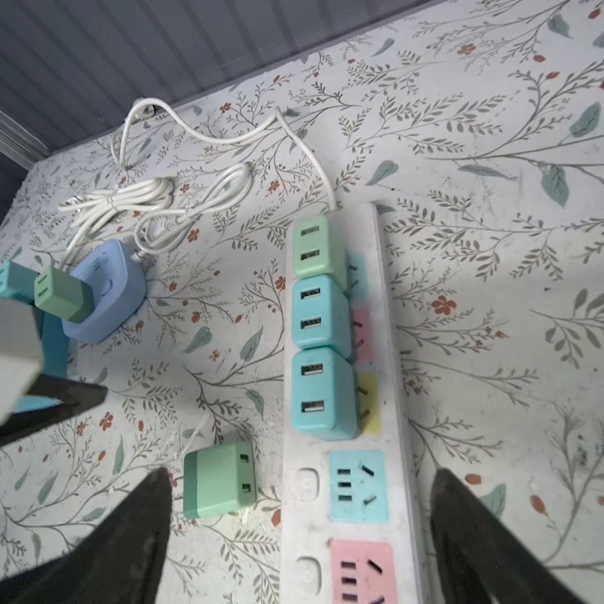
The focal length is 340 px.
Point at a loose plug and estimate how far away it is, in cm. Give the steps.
Location: (219, 478)
Endpoints: (183, 484), (255, 476)
Apparent span = sqrt((255 - 183)^2 + (484 - 476)^2) = 72 px
Actual span ≈ 5.0 cm
Depth = focal length * actual span / apparent span = 340 * 5.0 / 72 = 23.6 cm
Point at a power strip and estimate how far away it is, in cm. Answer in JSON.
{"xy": [309, 515], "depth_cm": 19.8}
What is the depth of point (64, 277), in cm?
35.0
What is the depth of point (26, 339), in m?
0.12
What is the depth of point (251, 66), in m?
0.51
